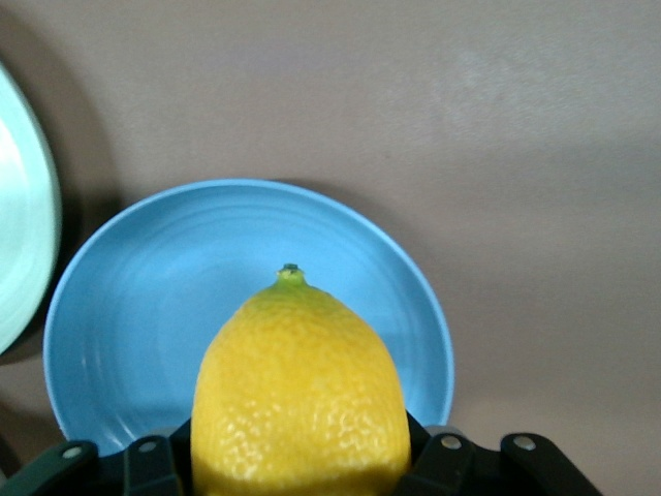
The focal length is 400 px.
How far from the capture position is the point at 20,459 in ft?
0.784

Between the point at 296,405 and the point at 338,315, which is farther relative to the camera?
the point at 338,315

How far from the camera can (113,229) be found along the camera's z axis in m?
0.178

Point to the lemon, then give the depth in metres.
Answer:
(298, 394), 0.094 metres

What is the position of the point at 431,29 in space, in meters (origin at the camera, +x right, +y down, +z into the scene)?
(0.045, -0.101, 0.181)

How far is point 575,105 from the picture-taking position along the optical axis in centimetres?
18.8

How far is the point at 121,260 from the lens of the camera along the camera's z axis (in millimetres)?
189

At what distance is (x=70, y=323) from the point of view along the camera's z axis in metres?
0.189

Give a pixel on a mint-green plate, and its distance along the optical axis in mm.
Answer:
(16, 237), 187 mm

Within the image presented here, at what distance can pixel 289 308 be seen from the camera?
113 millimetres

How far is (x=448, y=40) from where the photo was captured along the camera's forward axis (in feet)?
0.598

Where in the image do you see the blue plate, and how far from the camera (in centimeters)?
(123,310), 19.9 centimeters

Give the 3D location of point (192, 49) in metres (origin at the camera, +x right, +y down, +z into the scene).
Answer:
(-0.065, -0.094, 0.185)

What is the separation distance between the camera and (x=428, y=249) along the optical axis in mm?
206

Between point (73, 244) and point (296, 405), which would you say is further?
point (73, 244)

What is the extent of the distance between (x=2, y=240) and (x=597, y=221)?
0.293 m

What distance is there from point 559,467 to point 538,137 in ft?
0.496

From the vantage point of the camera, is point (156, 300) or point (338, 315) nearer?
point (338, 315)
